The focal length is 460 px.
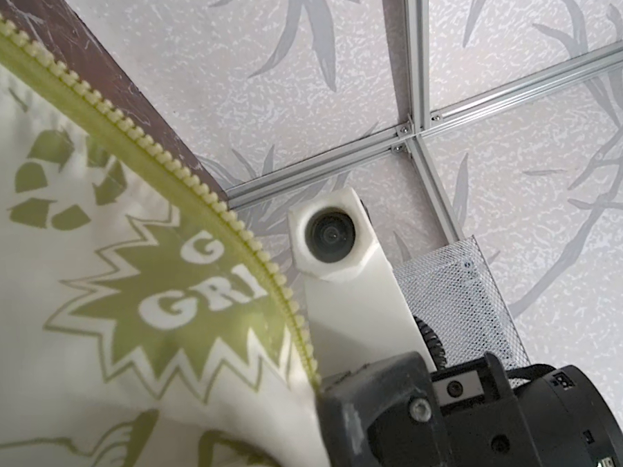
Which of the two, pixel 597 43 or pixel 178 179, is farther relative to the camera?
pixel 597 43

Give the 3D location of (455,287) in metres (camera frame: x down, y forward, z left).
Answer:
(0.081, 0.728, -0.233)

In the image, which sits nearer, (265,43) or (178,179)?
(178,179)

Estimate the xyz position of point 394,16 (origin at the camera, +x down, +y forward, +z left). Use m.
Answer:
(-0.296, 0.667, -0.124)

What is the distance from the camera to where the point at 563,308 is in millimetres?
722

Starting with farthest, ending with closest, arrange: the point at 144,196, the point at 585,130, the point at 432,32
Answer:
the point at 585,130, the point at 432,32, the point at 144,196

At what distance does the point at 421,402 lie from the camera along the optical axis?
0.15m

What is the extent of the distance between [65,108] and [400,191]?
0.79 meters

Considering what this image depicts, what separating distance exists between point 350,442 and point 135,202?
6.4 centimetres

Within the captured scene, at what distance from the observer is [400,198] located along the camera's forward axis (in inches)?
33.60

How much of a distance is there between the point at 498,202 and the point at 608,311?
24.2cm

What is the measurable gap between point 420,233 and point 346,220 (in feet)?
2.15

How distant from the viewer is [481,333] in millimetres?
707

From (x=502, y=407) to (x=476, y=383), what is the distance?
1.5cm

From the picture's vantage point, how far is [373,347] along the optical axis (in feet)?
0.66

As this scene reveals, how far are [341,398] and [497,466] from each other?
85 mm

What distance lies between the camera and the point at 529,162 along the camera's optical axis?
82.1 cm

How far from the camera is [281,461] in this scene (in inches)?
3.33

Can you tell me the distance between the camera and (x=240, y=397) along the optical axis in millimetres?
81

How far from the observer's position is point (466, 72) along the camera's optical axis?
0.80m

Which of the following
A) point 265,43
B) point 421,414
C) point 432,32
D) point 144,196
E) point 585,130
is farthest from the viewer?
point 585,130

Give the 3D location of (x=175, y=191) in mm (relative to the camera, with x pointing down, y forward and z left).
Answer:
(-8, 98, 27)

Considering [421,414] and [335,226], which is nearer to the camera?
[421,414]
